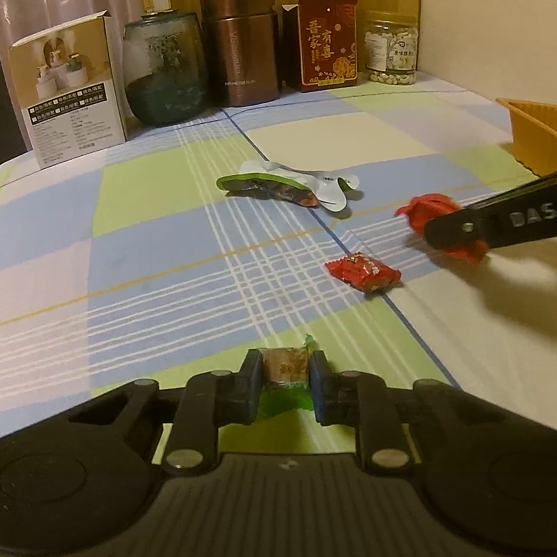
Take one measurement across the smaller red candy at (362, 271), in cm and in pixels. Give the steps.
Actual size: about 2.1 cm
Edges: (354, 288), (370, 256)
Apparent size = sqrt((370 - 354)^2 + (288 - 256)^2) = 36 px
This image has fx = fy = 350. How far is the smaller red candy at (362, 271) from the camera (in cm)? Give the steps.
Depth = focal length * actual size / apparent size = 350 * 2.1 / 36 = 20.4 cm
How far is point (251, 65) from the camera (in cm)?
44.0
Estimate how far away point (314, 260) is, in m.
0.230
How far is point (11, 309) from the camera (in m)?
0.203
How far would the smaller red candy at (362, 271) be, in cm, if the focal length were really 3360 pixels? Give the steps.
Depth = focal length * actual size / apparent size = 3360 * 2.1 / 36 = 196.0 cm
